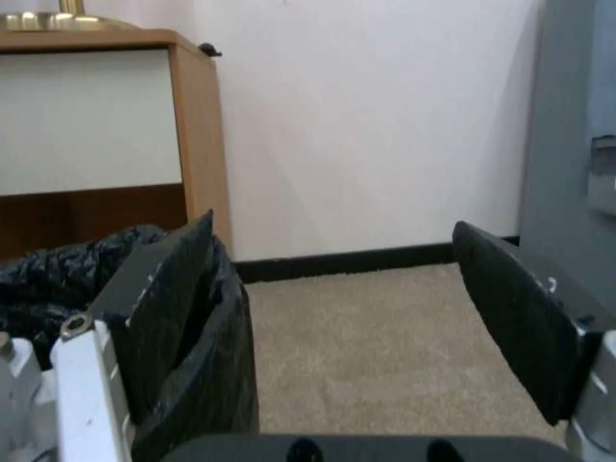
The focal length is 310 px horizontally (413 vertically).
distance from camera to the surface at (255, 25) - 73 centimeters.
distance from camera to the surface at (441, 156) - 83 centimeters.
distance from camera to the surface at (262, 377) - 57 centimeters.
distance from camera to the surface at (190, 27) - 72 centimeters.
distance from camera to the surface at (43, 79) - 43 centimeters.
